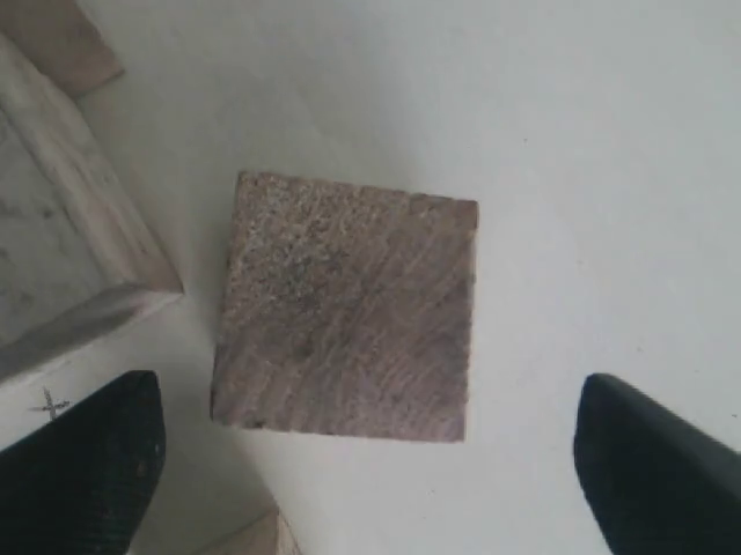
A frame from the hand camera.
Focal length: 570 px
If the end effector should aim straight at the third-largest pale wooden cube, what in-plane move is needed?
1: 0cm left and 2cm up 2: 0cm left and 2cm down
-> 1
